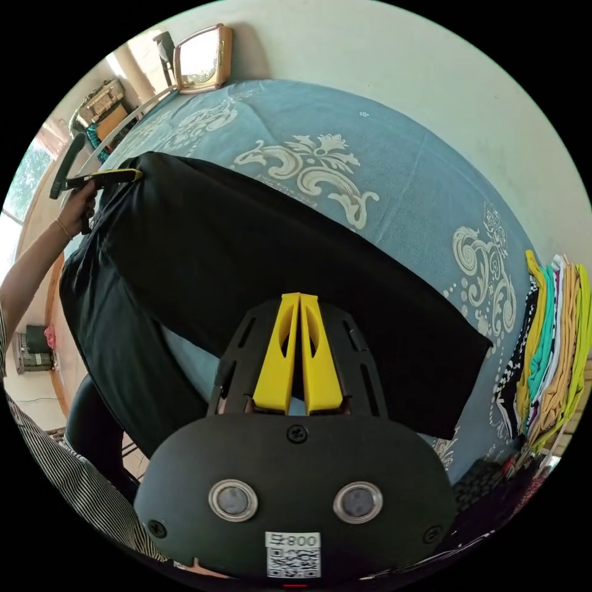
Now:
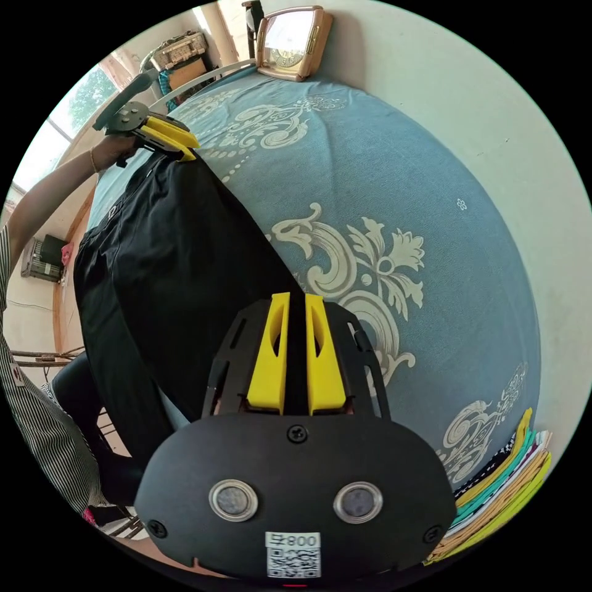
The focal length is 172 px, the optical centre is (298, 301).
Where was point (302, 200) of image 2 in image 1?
[249, 142]
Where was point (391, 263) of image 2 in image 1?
[324, 150]
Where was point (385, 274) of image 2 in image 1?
[322, 155]
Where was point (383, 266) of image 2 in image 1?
[319, 152]
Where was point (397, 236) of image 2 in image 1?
[321, 137]
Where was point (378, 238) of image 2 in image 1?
[309, 141]
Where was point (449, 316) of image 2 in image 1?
[386, 166]
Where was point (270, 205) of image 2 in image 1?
[227, 152]
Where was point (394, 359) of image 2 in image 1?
[359, 197]
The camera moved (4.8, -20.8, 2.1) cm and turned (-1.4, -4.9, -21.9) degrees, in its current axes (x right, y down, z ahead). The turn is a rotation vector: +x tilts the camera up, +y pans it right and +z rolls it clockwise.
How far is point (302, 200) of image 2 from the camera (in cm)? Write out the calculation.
Match in image 1: (249, 142)
Lens distortion: too large to triangulate
Depth ≈ 25.0 cm
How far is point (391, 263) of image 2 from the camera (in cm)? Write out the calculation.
Match in image 1: (324, 150)
Lens distortion: too large to triangulate
Depth ≈ 22.7 cm
